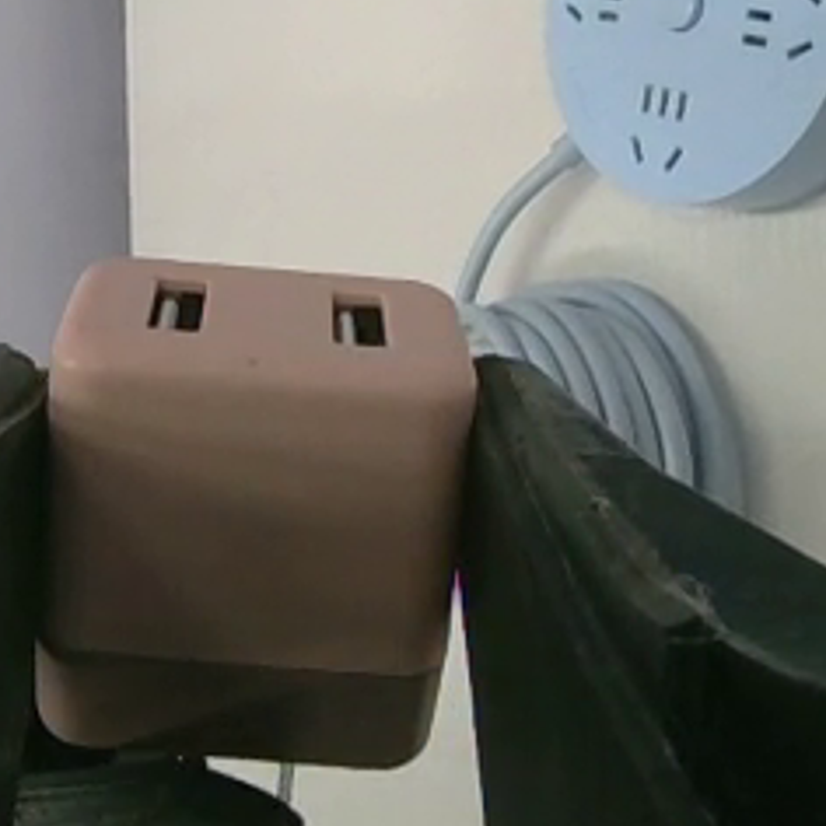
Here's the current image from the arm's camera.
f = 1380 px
To give the dusty-pink two-port USB plug more sideways clearance from the round blue socket, which way should the dusty-pink two-port USB plug be slid in the image, right or left?
Answer: Left
Rotate the picture 90 degrees clockwise: which edge, top or bottom, is the round blue socket now closer to?
Answer: Bottom
Looking at a transparency of this image from the side where it reads correctly, is the dusty-pink two-port USB plug to the left or right?
Answer: Left
Moving the round blue socket and the dusty-pink two-port USB plug only sideways so that one eclipses the other as seen from the camera, which gets eclipsed, the round blue socket or the dusty-pink two-port USB plug?
Answer: The round blue socket
If a level laser beam moves downward across the image from its top, which of the round blue socket or the dusty-pink two-port USB plug does it cross first?
Answer: The round blue socket
